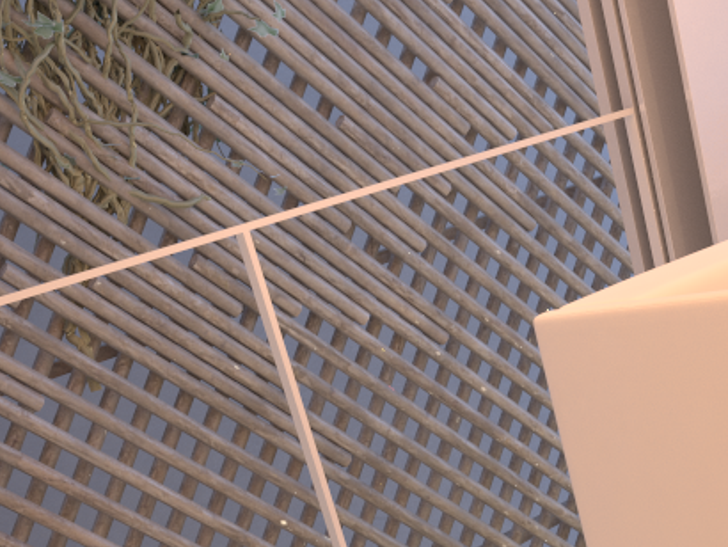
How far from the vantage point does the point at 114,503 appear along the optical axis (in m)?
3.05

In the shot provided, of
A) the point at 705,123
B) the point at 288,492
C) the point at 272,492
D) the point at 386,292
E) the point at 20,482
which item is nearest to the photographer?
the point at 705,123

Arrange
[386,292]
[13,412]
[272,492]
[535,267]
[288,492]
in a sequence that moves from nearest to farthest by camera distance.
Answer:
[13,412] < [288,492] < [386,292] < [535,267] < [272,492]

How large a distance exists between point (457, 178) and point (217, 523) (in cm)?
107

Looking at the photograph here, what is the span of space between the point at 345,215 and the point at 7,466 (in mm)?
997

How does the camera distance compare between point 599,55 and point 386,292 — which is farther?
point 386,292

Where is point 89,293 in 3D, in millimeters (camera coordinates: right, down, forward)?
(-542, 53, 3089)

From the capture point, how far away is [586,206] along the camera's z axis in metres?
5.69

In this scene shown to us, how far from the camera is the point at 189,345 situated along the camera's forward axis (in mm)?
3213

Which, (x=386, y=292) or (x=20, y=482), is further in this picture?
(x=20, y=482)

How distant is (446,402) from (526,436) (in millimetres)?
336

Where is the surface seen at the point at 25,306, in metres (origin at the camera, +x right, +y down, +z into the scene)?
(-0.66, 0.08, 3.06)

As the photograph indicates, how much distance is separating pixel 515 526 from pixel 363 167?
970 mm

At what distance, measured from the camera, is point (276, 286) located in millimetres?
3375

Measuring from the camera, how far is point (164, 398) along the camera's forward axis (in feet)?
15.4

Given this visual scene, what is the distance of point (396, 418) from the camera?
3.62 m

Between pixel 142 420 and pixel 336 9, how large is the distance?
1.01 meters

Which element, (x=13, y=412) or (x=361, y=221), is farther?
(x=361, y=221)

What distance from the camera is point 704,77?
1.86 meters

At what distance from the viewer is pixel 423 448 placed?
3576 millimetres

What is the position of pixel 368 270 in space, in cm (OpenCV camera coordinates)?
(1, 0, 355)

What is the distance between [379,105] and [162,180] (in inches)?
24.1

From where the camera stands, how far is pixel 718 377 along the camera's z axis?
3.91 ft
